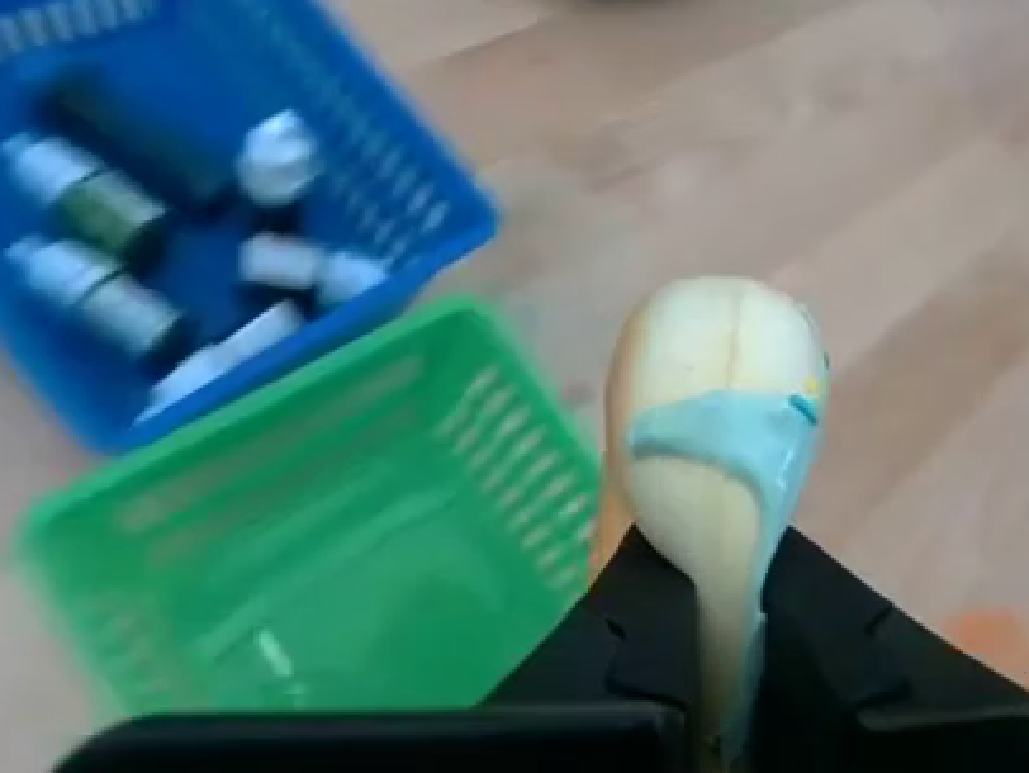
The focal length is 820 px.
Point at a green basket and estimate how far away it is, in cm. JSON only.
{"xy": [323, 558], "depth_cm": 22.8}
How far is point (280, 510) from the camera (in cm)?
22.6
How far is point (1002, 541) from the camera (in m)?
0.32
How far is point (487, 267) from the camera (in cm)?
28.5
